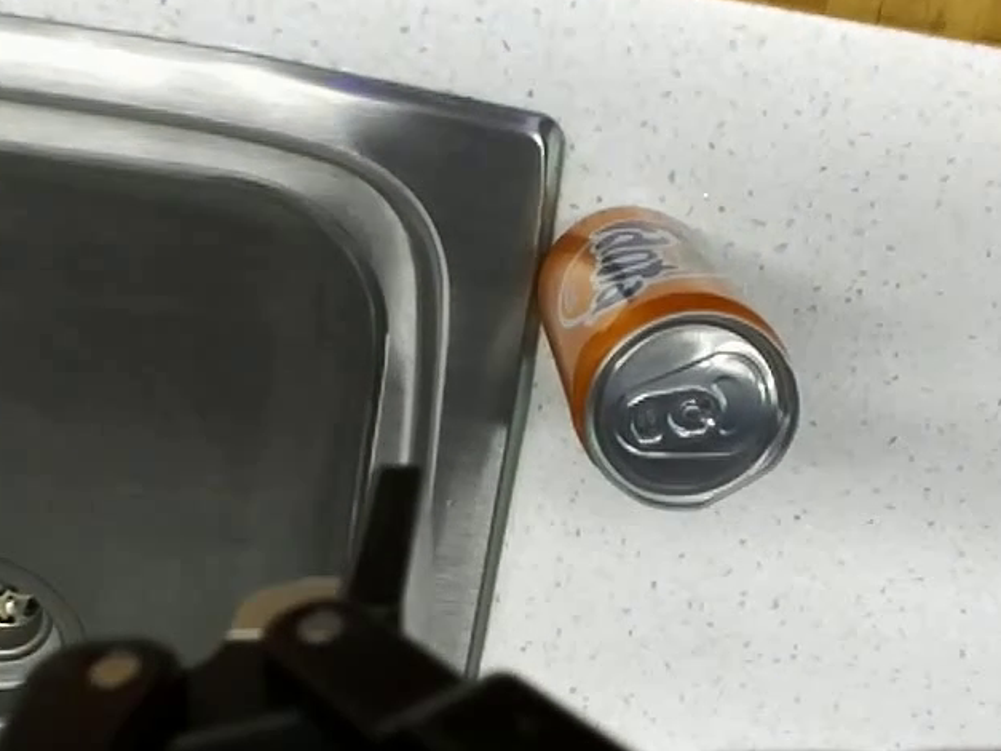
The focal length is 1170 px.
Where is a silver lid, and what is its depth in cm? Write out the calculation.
Location: (693, 390)
Opposite edges: (598, 462), (782, 357)
Size in pixels = √((782 - 598)² + (462 - 357)²) = 212 px
Physical size ≈ 5.2 cm
Distance = focal length · physical size / size in pixels = 1170 · 5.2 / 212 = 28.7 cm
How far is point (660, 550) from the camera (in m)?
0.43
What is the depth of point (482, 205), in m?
0.37
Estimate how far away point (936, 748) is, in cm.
47.4
